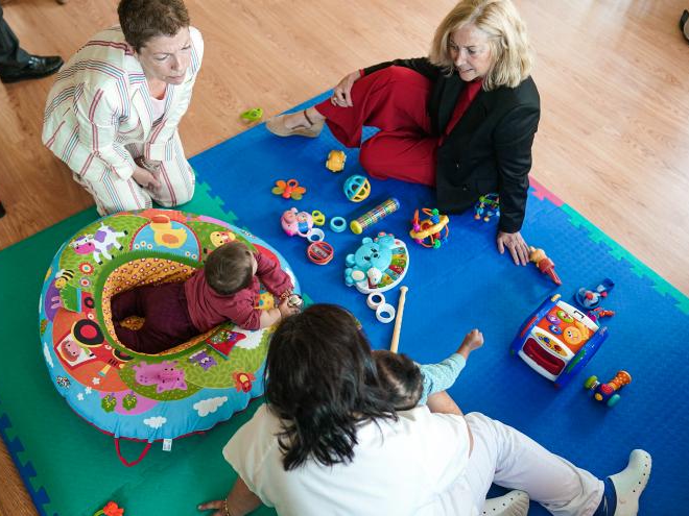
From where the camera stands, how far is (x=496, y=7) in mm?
1871

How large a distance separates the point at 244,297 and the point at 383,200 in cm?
91

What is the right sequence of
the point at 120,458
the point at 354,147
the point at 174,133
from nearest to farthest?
1. the point at 120,458
2. the point at 174,133
3. the point at 354,147

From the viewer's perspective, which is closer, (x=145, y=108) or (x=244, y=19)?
(x=145, y=108)

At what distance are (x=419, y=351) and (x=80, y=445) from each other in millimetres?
1197

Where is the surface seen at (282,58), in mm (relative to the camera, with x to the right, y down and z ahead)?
(-333, -1067, 3096)

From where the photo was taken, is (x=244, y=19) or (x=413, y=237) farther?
(x=244, y=19)

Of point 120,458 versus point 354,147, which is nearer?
point 120,458

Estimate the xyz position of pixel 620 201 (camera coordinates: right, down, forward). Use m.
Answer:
(1.23, -0.25, 2.63)

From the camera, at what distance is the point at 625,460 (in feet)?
6.44

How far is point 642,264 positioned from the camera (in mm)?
2415

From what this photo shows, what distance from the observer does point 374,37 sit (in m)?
3.25

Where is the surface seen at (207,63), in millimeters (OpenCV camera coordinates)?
(-724, -1029, 3038)

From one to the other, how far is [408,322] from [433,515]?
3.21ft

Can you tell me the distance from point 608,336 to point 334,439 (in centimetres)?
143

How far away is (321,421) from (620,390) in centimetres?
145

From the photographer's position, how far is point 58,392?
6.25 ft

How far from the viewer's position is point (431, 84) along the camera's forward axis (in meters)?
2.34

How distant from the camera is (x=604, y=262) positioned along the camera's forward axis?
2401 mm

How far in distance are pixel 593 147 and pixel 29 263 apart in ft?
8.43

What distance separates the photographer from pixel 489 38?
1891mm

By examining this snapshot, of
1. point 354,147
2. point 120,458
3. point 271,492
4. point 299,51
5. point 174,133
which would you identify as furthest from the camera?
point 299,51

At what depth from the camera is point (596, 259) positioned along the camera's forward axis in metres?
2.41
